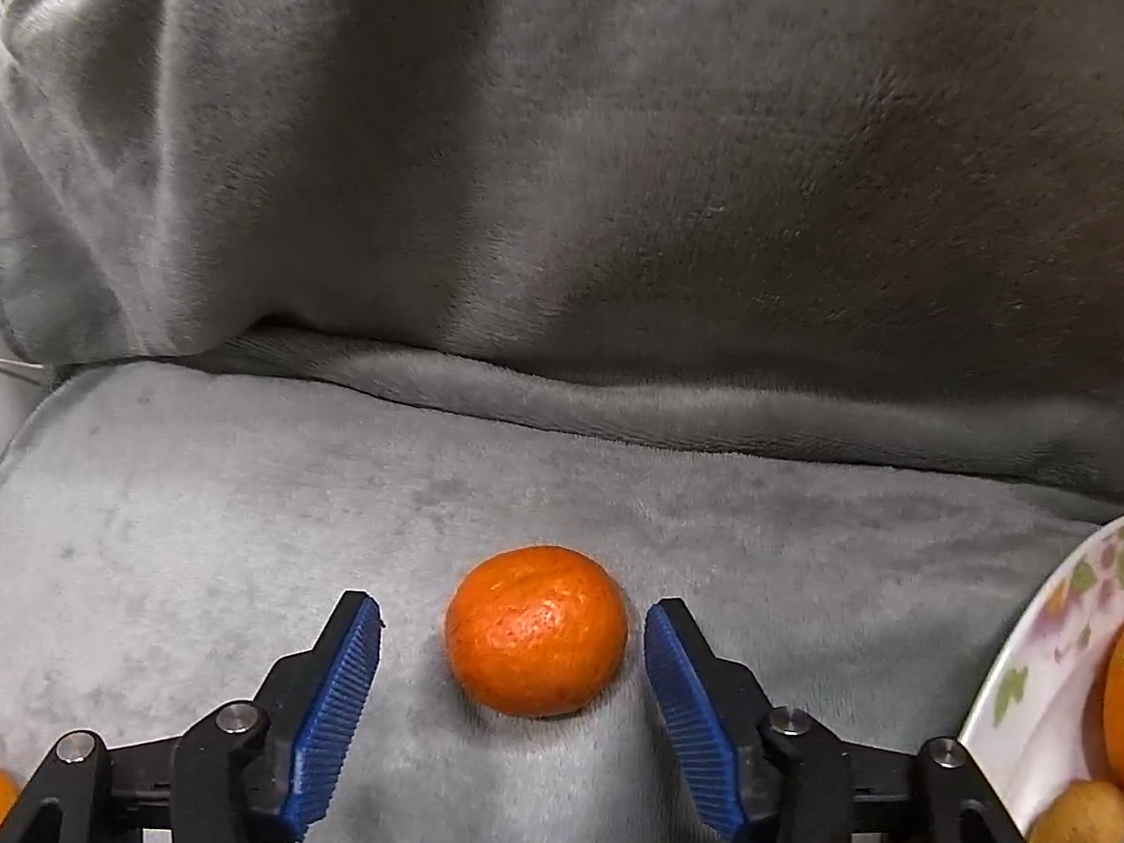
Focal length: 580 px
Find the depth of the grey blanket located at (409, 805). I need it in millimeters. 124 mm, roughly.
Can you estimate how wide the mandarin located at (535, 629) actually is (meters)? I'd estimate 0.040 m.
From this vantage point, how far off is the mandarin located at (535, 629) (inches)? Depth: 4.4 in.
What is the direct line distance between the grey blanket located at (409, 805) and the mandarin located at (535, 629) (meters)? Around 0.062 m, point to point.
